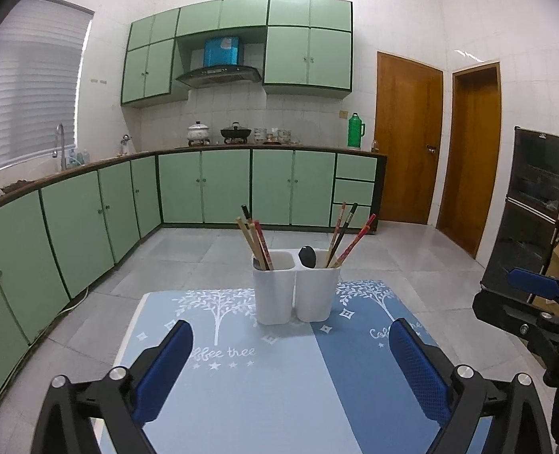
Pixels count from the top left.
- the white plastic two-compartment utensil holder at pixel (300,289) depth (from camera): 0.40 m.
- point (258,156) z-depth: 2.04 m.
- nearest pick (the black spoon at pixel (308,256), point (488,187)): The black spoon at pixel (308,256).
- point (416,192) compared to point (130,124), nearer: Point (130,124).
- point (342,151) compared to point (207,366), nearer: Point (207,366).
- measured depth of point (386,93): 2.22 m.
